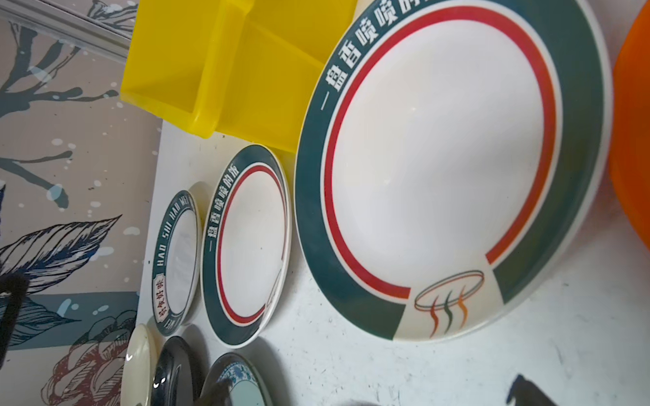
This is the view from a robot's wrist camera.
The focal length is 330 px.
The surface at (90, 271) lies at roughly 69.3 centimetres from the camera.
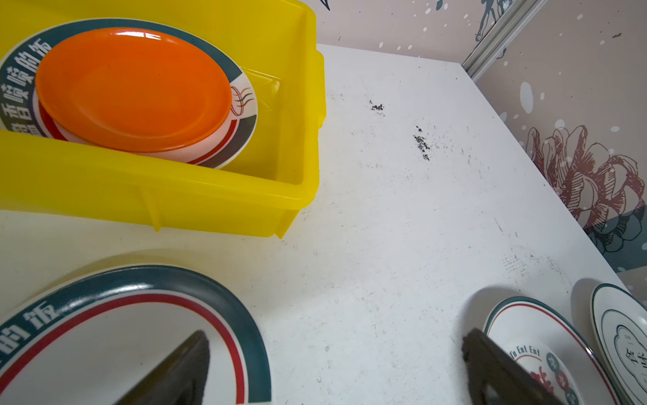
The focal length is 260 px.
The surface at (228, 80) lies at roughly 29.0 centimetres from the camera.
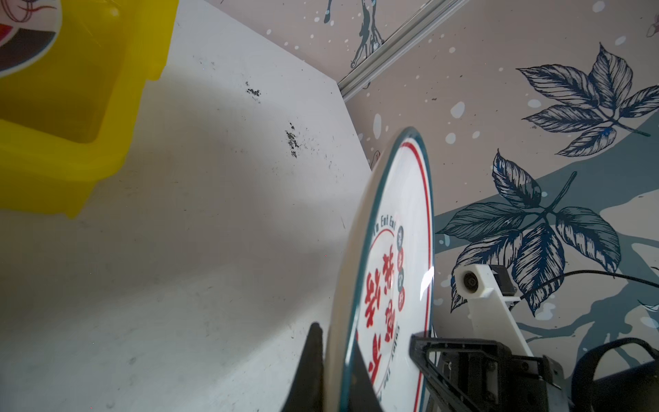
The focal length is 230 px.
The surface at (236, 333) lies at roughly 21.6 centimetres from the camera.
